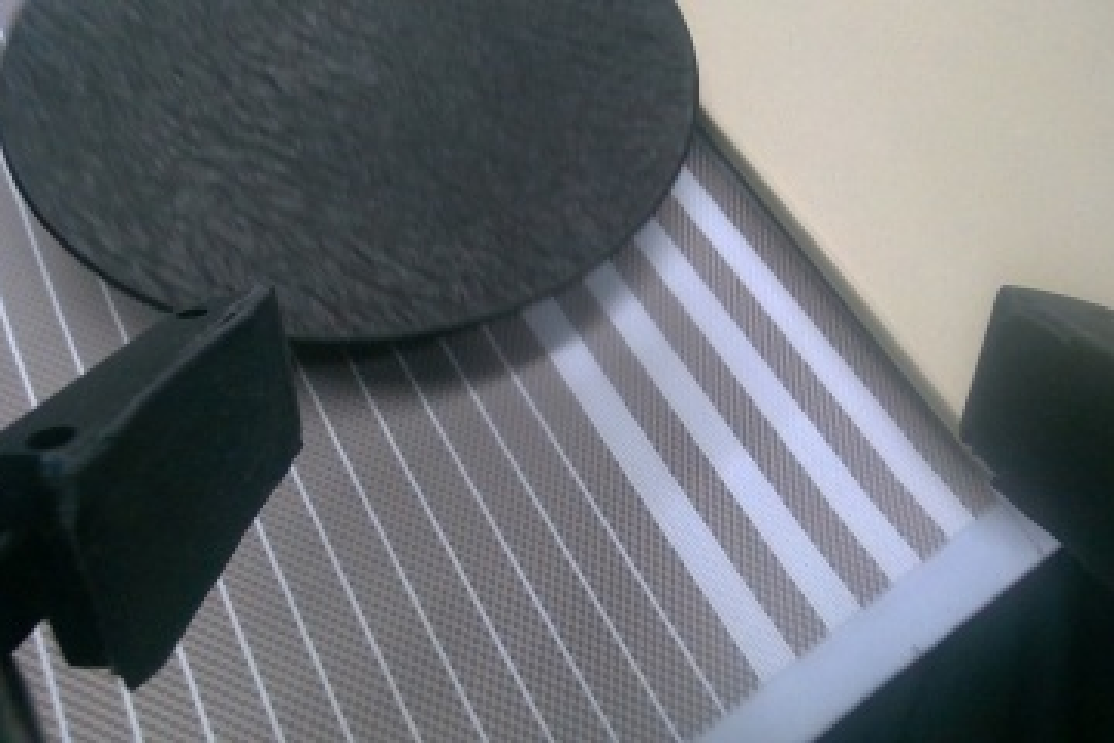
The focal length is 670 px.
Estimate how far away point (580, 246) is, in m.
0.189
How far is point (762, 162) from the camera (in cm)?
23.1
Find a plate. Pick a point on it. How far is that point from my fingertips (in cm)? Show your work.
Where the fingertips would meet: pixel (617, 342), depth ≈ 10.8 cm
Plate: pixel (351, 159), depth ≈ 20.7 cm
Ahead = object depth - fingertip depth = 20.7 - 10.8 = 9.9 cm
Right of the fingertips ≈ -7.8 cm
Down from the fingertips ≈ -6.1 cm
Straight-line distance = √(ahead² + right² + down²) = √(9.9² + (-7.8)² + (-6.1)²) = 14.0 cm
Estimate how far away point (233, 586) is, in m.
0.161
